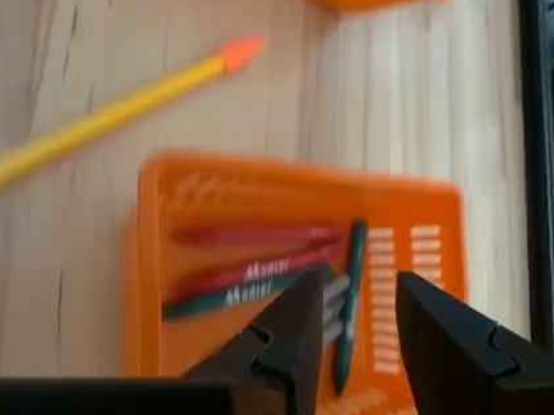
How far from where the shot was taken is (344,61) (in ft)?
0.796

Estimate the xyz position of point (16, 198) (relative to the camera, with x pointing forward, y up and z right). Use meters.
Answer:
(0.144, 0.003, -0.081)

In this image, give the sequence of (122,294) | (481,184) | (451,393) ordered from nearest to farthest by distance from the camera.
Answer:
(451,393) < (122,294) < (481,184)

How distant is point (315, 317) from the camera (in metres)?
0.080

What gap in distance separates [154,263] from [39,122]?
73 mm

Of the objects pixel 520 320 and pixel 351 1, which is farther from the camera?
pixel 520 320

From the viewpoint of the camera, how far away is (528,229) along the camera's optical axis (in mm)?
377

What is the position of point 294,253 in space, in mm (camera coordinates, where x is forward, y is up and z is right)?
(201, -21, 8)

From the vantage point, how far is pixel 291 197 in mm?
180

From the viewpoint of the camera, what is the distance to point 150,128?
17.2 centimetres

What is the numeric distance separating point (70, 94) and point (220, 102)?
58 millimetres

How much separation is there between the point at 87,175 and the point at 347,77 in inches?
5.89

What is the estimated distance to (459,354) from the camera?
6.7cm

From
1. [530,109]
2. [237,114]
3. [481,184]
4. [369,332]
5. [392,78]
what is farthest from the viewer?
[530,109]

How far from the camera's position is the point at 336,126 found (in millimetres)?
234

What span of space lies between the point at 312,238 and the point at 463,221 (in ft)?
0.241

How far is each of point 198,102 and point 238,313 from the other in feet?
0.297

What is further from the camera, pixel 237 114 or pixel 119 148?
pixel 237 114

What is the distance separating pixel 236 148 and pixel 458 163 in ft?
0.631

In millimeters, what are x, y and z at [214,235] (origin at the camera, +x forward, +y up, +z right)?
(180, -12, -25)

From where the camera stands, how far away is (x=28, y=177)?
14.6 centimetres

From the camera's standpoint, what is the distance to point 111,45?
166 millimetres

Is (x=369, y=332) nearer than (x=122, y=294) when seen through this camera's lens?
No
